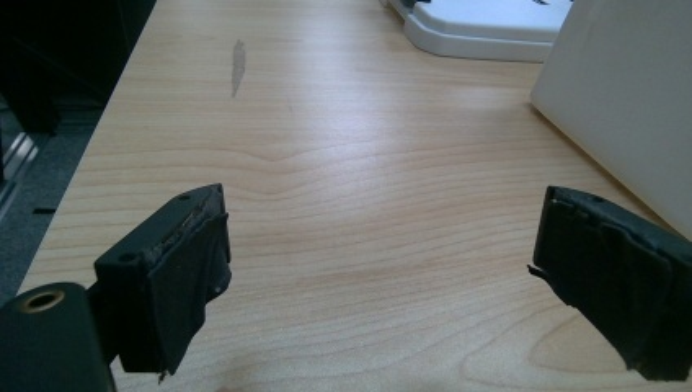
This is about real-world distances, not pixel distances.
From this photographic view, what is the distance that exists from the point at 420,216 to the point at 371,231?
0.026 metres

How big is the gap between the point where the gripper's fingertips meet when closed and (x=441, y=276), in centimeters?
4.6

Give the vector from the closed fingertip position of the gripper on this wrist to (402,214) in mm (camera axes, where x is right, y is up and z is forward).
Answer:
(16, -2, 49)

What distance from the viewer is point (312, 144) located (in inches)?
7.51

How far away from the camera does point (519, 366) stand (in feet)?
0.382

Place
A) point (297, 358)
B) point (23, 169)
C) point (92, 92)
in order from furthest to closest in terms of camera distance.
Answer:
point (92, 92) > point (23, 169) > point (297, 358)

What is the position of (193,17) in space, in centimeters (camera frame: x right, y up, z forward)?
(-13.0, 15.4, 30.3)

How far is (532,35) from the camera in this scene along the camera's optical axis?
31.1cm

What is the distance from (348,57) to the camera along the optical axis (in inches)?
11.18

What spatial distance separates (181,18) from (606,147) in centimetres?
32.8

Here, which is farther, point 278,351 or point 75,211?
point 75,211

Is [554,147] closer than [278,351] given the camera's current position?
No

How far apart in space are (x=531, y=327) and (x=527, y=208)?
0.069 metres

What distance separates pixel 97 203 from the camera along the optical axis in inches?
5.59

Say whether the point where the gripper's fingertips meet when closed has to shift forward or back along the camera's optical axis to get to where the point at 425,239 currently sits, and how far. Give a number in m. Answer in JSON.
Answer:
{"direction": "forward", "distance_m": 0.040}

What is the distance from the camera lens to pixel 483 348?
0.119m

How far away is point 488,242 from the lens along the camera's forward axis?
0.156 m

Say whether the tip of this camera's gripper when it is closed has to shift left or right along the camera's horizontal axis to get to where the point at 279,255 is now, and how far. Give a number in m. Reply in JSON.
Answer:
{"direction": "left", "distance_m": 0.035}

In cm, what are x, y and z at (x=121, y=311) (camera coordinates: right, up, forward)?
(-3.9, -2.0, 6.2)

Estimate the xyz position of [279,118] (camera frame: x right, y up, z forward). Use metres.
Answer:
(-0.037, 0.045, 0.205)

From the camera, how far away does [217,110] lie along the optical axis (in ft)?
0.665

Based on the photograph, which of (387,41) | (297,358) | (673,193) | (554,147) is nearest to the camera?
(297,358)

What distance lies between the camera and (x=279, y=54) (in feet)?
0.889

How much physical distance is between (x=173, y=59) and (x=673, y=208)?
306mm

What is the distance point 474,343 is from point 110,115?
203 mm

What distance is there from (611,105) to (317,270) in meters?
0.194

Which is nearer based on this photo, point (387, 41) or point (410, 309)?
point (410, 309)
